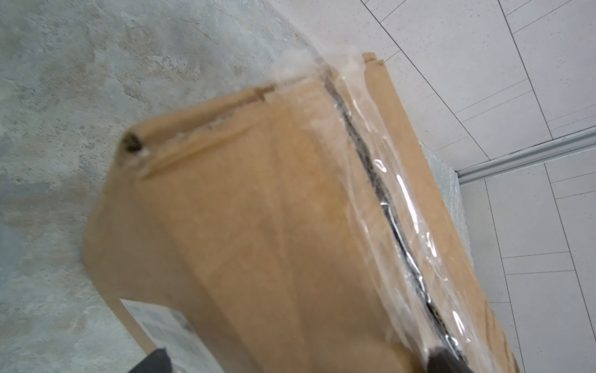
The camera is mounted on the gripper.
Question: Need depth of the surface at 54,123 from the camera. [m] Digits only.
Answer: 0.170

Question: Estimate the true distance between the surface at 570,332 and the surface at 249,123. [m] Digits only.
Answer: 0.788

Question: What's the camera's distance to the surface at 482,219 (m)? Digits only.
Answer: 0.700

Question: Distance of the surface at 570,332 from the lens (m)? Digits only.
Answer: 0.523

